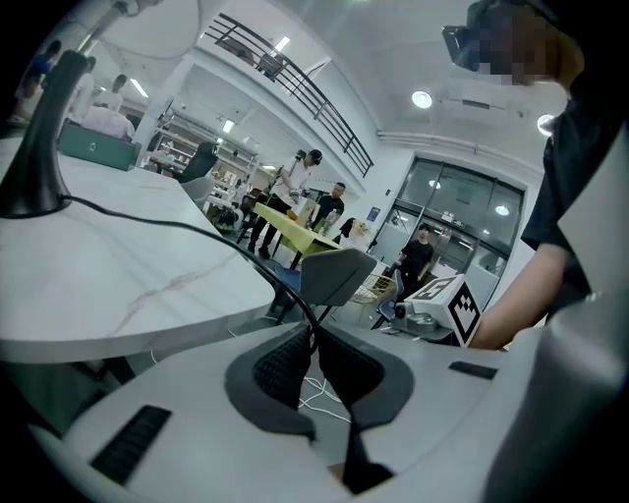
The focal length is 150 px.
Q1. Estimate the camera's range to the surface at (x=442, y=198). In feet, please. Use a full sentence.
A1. Judging by eye, the surface at (x=442, y=198) is 10.6 ft from the camera.

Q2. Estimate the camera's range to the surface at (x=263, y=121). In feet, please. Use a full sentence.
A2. Judging by eye, the surface at (x=263, y=121) is 8.2 ft from the camera.

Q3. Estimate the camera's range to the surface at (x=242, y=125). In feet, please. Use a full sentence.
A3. Judging by eye, the surface at (x=242, y=125) is 9.7 ft from the camera.

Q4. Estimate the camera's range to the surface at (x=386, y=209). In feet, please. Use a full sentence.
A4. Judging by eye, the surface at (x=386, y=209) is 13.0 ft from the camera.

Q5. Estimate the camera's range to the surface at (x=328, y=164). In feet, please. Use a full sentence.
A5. Judging by eye, the surface at (x=328, y=164) is 11.1 ft from the camera.

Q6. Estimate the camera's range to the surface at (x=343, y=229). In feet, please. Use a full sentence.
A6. Judging by eye, the surface at (x=343, y=229) is 14.5 ft from the camera.

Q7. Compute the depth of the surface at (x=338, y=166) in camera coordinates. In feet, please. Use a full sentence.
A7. The range from the camera to the surface at (x=338, y=166) is 11.5 ft.

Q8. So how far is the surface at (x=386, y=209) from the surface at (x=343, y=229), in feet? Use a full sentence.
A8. A string stretched from the surface at (x=386, y=209) to the surface at (x=343, y=229) would measure 4.6 ft.

